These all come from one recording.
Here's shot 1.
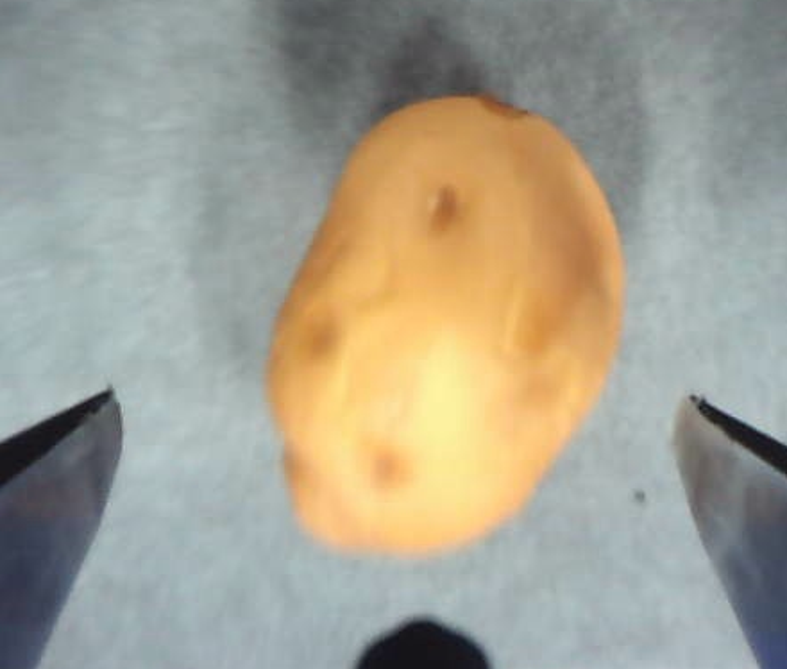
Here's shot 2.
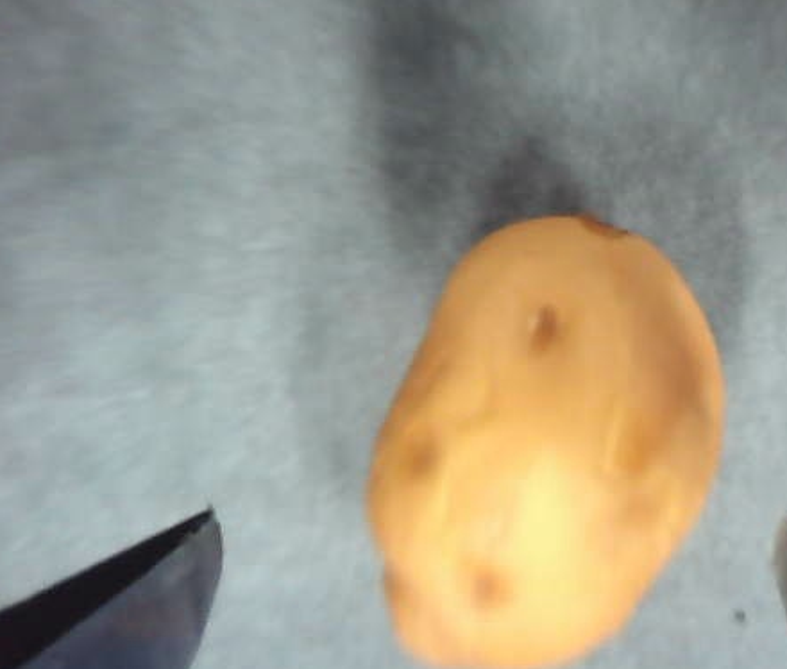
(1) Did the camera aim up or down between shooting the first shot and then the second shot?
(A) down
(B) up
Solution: B
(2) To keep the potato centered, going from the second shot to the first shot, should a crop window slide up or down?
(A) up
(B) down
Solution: A
